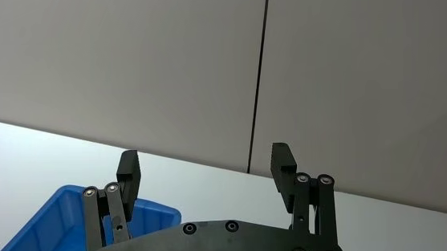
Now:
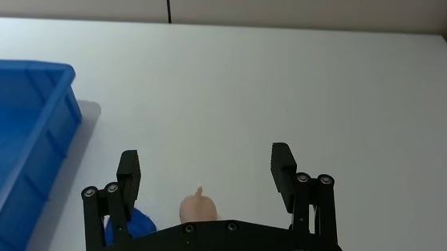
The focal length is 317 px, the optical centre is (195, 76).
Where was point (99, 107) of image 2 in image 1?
hidden
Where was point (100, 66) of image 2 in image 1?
[189, 207]
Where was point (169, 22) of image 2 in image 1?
[248, 172]
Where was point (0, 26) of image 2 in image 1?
[107, 153]
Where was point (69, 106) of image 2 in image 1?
hidden
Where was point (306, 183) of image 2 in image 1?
on the gripper
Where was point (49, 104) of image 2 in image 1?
hidden
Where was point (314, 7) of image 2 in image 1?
[382, 180]
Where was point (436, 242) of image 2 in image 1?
out of view
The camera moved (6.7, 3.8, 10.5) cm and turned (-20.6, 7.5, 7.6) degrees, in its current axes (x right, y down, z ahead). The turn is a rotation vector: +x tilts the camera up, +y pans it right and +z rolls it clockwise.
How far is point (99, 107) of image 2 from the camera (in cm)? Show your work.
Match in image 1: hidden, so can't triangulate
Estimated depth: about 38.6 cm
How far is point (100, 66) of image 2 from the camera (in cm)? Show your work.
Match in image 1: (189, 207)
Lens distortion: small
Corrected for the turn = (189, 207) rotated by (20.6, -7.5, -7.6) degrees = (158, 89)
Shift in x = 158 - 100 = 58 px
Pixels from centre = 158 - 195 = -37 px
Depth = (focal length * move right - pixels from centre * move ahead) / shift = (317 * 6.7 - (-37) * 10.5) / 58 = (2123.9 - (-388.5)) / 58 = 2512.4 / 58 = 43.3 cm
